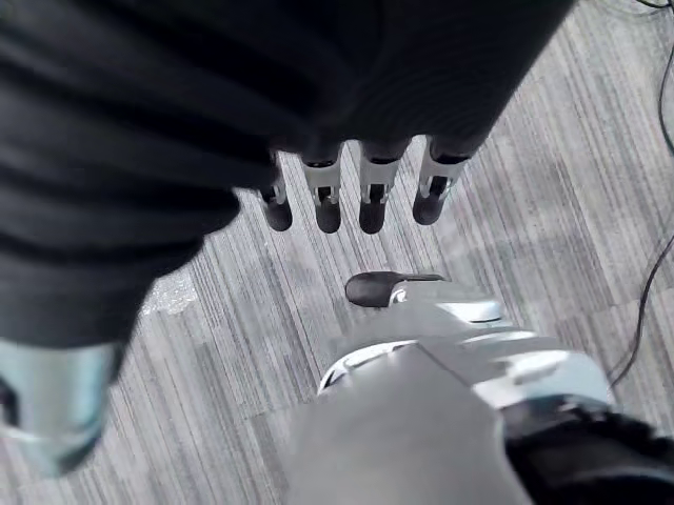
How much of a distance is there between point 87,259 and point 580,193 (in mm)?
710

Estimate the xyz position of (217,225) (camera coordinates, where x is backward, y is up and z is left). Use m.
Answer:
(-0.081, 0.010, 0.025)

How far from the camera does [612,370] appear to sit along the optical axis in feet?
1.916

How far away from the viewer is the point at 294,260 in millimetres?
644

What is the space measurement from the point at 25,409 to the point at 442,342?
0.449 ft

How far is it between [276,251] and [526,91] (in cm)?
51.8

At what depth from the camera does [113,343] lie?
81 millimetres

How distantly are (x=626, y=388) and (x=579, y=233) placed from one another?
292mm

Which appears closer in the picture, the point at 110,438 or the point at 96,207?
the point at 96,207

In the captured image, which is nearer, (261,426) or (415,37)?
(415,37)

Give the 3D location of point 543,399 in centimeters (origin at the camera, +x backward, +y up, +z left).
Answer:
(-10.3, -4.0, -6.9)

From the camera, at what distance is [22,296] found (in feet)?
0.211

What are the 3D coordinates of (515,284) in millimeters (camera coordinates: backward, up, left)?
(-589, -29, -344)

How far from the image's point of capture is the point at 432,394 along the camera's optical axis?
0.115 meters

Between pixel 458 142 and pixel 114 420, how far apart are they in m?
0.874

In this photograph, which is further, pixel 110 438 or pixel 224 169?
pixel 110 438

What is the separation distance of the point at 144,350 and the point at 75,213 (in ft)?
2.426

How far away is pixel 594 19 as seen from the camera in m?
0.548

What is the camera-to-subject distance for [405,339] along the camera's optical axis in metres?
0.163

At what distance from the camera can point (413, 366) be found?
5.20 inches

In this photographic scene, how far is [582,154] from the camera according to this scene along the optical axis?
564 mm
